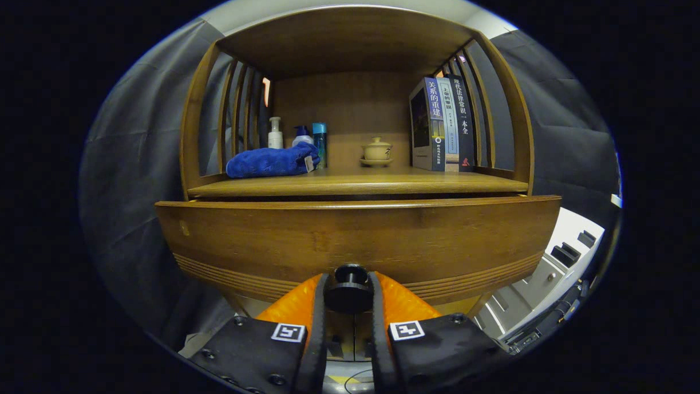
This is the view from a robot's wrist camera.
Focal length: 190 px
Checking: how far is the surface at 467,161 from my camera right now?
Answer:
38.5 cm.
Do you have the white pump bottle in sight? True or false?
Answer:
True.
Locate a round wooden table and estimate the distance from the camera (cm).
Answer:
Round wooden table not visible.
